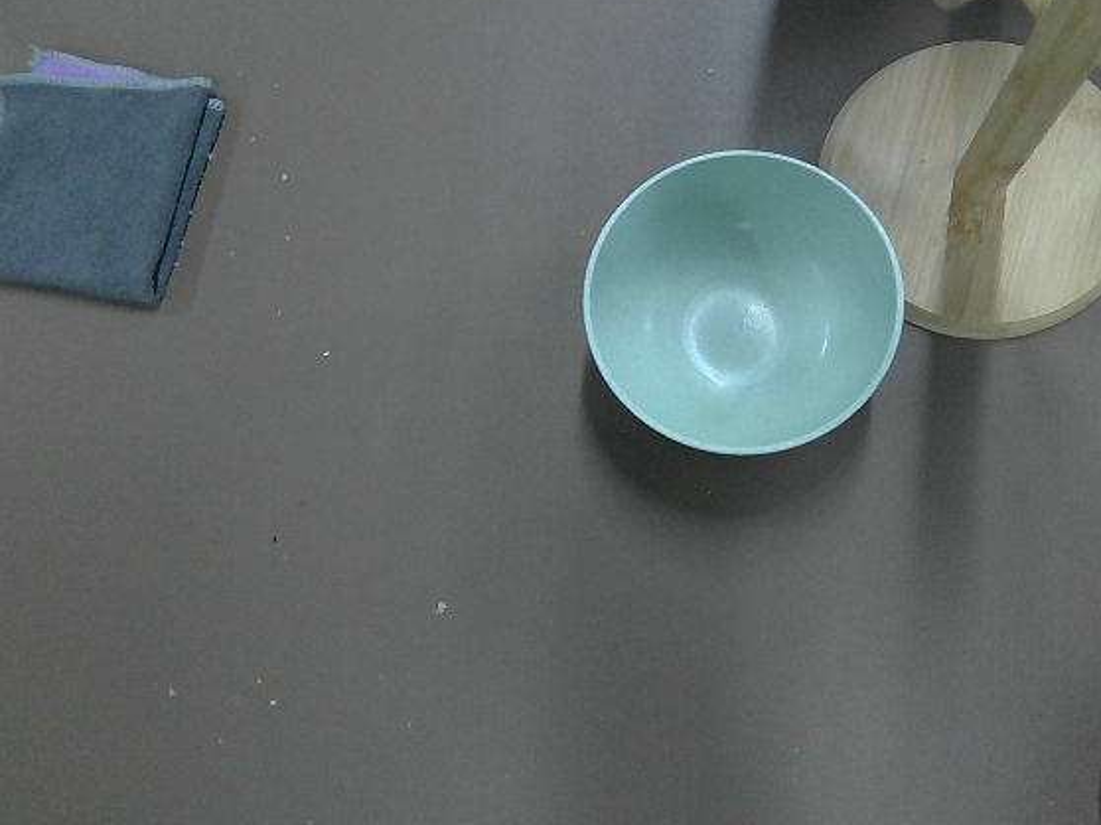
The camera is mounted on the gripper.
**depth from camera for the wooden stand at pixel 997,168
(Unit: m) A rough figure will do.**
The wooden stand at pixel 997,168 sits about 0.40 m away.

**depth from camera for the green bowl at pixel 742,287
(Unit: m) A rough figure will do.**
The green bowl at pixel 742,287 sits about 0.44 m away.

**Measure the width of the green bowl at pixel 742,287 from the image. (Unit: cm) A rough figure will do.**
I'd say 13 cm.

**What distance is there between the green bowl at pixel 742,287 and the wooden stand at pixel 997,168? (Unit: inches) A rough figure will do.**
I get 5 in.

